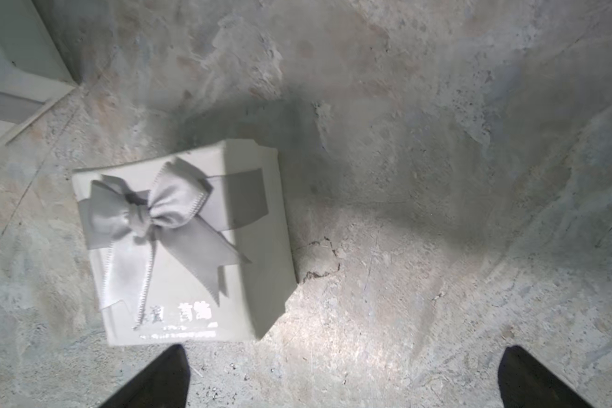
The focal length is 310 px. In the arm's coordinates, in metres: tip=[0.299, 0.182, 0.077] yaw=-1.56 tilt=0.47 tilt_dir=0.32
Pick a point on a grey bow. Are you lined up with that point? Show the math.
Grey bow: at (128, 221)
Where the gripper would land: (362, 284)
Error right in the picture: about -0.087 m
Error up in the picture: about 0.036 m
Picture right, in the arm's axes = (cos(yaw), sin(yaw)) = (cos(-1.56), sin(-1.56)) = (0.011, -1.000)
Picture up, in the arm's axes = (-sin(yaw), cos(yaw)) = (1.000, 0.011)
Move = error right * picture right + error up * picture up = -0.087 * (0.011, -1.000) + 0.036 * (1.000, 0.011) = (0.035, 0.087) m
Target = tip + move = (0.299, 0.182) + (0.035, 0.087) = (0.334, 0.269) m
Length of the move = sqrt(0.035^2 + 0.087^2) = 0.094 m
Lined up (within 0.02 m)? 0.094 >= 0.02, so no
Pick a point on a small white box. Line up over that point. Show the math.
Small white box: at (184, 314)
Where the gripper would land: (362, 284)
Error right in the picture: about -0.066 m
Error up in the picture: about 0.002 m
Picture right, in the arm's axes = (cos(yaw), sin(yaw)) = (cos(-1.56), sin(-1.56)) = (0.011, -1.000)
Picture up, in the arm's axes = (-sin(yaw), cos(yaw)) = (1.000, 0.011)
Move = error right * picture right + error up * picture up = -0.066 * (0.011, -1.000) + 0.002 * (1.000, 0.011) = (0.001, 0.066) m
Target = tip + move = (0.299, 0.182) + (0.001, 0.066) = (0.300, 0.248) m
Length of the move = sqrt(0.001^2 + 0.066^2) = 0.066 m
Lined up before the move (within 0.02 m)? 0.066 >= 0.02, so no
